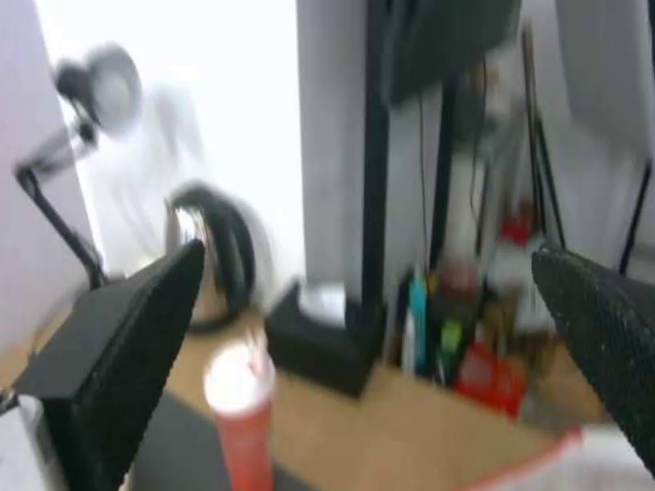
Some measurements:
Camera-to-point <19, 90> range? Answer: ~106.3 centimeters
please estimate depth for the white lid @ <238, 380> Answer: ~48.8 centimeters
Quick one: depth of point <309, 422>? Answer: ~69.9 centimeters
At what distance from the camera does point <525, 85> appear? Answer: ~228.4 centimeters
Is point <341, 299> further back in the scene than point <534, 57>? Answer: no
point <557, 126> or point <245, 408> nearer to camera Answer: point <245, 408>
